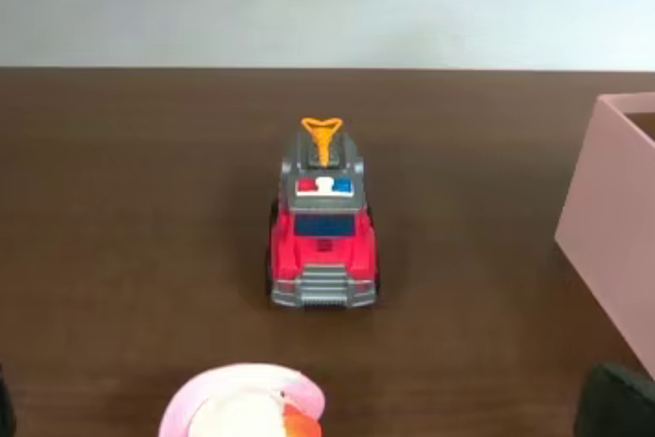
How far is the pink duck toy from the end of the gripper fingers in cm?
14.9

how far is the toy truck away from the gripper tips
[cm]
23.0

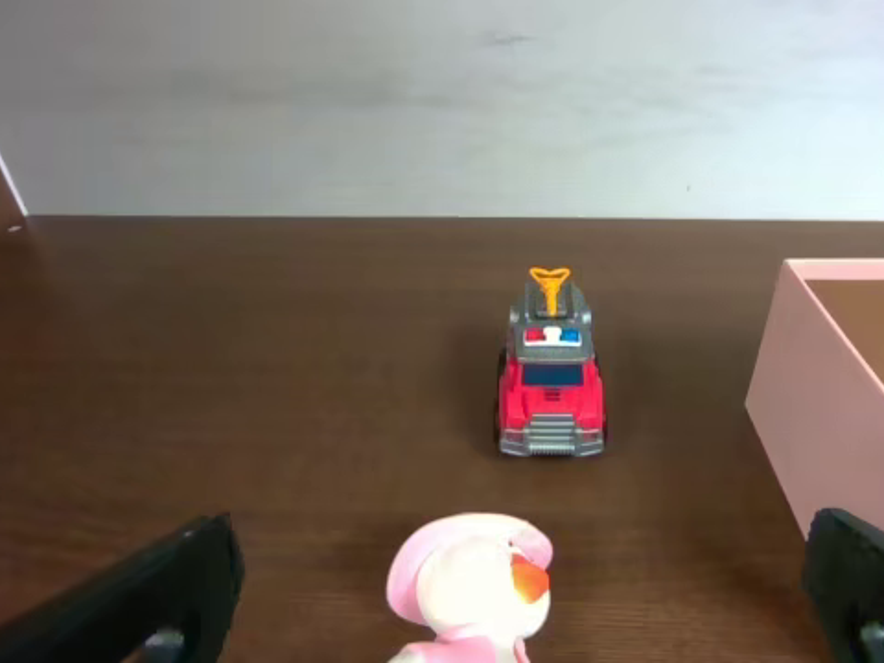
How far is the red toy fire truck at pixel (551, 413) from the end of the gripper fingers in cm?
22.9

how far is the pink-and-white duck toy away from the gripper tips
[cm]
14.9

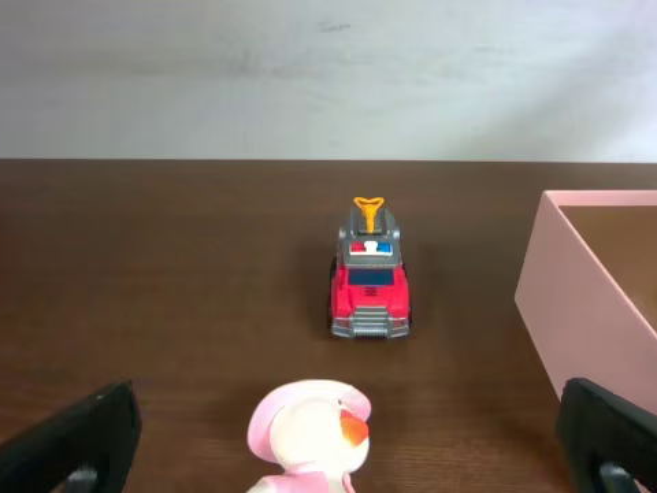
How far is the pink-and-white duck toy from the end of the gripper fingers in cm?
14.9

